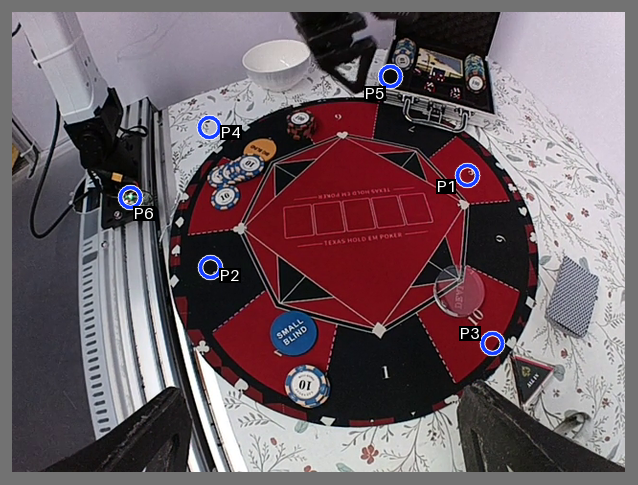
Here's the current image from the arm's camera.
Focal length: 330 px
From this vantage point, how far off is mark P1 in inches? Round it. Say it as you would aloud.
seventeen inches
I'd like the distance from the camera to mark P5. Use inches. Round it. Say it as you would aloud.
twenty inches
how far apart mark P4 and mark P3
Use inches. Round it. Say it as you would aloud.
twenty inches
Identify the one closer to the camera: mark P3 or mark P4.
mark P3
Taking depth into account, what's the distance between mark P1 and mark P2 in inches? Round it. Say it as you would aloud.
fourteen inches
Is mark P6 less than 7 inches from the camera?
no
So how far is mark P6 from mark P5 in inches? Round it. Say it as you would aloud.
eighteen inches
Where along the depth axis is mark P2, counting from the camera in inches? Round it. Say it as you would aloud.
fifteen inches
